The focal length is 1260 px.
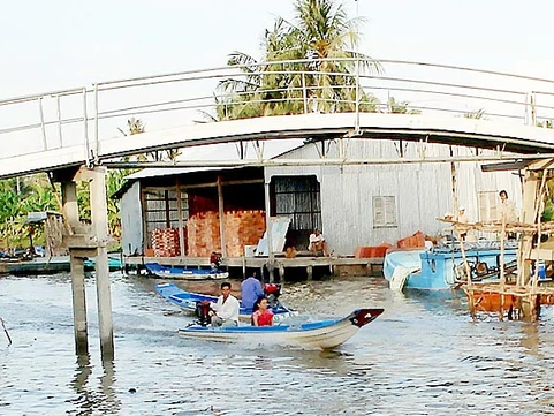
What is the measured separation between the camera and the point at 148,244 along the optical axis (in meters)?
57.2

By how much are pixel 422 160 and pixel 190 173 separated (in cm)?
2293

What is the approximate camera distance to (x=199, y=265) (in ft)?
161

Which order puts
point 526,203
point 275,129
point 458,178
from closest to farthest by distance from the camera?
point 275,129
point 526,203
point 458,178

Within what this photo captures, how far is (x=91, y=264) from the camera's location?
2397 inches

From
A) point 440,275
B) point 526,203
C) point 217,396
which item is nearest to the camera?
point 217,396

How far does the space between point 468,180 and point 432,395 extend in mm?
30149

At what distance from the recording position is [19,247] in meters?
80.7

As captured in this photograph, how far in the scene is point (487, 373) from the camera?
22.7 metres

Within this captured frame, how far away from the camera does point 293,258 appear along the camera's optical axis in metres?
46.1

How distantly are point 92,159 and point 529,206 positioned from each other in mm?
11613

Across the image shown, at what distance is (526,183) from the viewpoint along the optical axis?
1199 inches

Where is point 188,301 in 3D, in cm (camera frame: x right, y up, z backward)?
(-243, -257, -3485)

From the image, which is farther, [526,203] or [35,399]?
[526,203]

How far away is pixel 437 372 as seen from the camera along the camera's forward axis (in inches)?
913

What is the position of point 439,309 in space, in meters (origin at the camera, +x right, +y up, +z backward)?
(4.59, -2.86, -35.42)

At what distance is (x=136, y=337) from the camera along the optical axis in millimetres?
31048

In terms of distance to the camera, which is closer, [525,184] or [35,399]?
[35,399]

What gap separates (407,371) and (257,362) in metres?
3.28

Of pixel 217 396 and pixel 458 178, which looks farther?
pixel 458 178

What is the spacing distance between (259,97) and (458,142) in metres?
30.1

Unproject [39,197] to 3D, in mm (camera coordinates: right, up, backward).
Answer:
(-15010, 667, -80525)

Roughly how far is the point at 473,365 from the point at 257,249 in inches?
990
